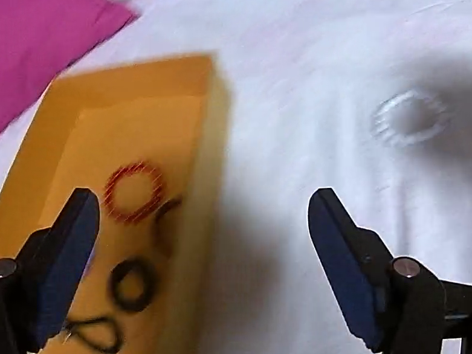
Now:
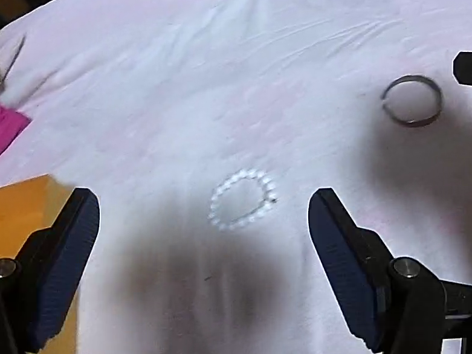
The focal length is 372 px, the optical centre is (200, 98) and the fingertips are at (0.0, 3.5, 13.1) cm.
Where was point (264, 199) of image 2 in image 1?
[434, 122]
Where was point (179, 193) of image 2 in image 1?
[339, 103]
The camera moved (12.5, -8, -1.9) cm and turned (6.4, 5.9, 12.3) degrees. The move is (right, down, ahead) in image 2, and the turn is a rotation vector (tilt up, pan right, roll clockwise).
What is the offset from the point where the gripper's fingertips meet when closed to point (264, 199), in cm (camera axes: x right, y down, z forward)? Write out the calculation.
Match in image 1: (434, 122)
Lens distortion: too large to triangulate
Depth ≈ 32.0 cm
Right of the camera ≈ 5.8 cm
Down from the camera ≈ 9.1 cm
Offset = (right, down, depth) - fingertips = (5.8, 9.1, 32.0) - (0.0, 3.5, 13.1) = (5.8, 5.6, 18.9) cm
Between the fingers? no
